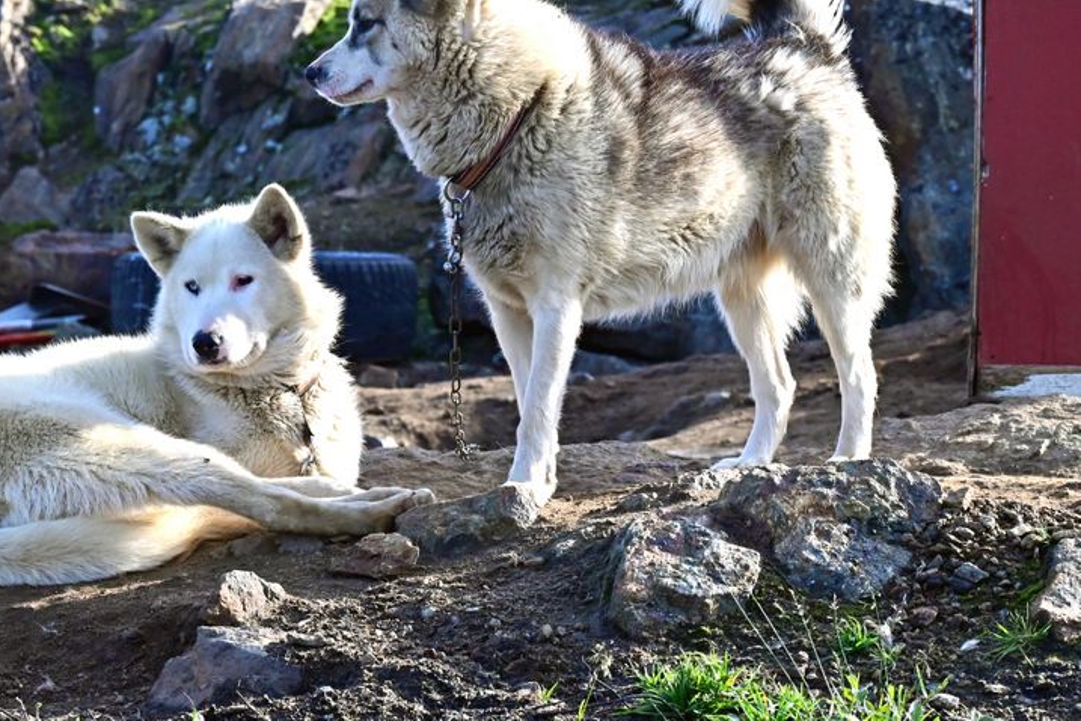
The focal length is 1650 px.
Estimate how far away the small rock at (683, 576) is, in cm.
340.0
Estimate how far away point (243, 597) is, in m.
3.65
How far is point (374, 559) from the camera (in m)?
3.94
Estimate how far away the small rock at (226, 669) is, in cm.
335.5
